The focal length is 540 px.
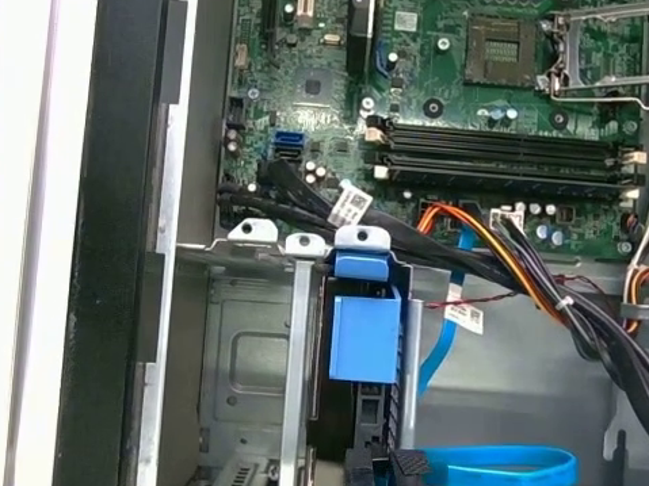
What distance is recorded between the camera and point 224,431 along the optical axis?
12.34 inches

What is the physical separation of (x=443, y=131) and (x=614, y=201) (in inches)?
4.36

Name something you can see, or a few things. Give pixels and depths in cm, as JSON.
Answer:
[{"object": "disk", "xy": [362, 358], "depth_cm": 16.5}]

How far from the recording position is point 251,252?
0.20 metres

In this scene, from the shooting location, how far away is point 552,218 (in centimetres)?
30.8

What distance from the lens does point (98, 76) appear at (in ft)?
0.52

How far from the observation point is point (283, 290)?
0.32 m

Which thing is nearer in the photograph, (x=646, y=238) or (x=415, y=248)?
(x=415, y=248)

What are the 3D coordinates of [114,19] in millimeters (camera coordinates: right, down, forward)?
(-60, -64, 159)

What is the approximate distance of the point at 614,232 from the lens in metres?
0.31

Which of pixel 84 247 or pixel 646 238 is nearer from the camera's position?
pixel 84 247

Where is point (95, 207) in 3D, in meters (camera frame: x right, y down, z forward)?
(-0.064, -0.010, 0.154)

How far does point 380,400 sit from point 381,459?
0.73 inches

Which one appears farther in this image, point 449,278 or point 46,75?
point 46,75

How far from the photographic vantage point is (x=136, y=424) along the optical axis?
0.503 feet

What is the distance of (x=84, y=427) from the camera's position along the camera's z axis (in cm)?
14.8

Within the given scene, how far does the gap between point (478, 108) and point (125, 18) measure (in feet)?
0.71

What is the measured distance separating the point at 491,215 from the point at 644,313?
0.314 feet
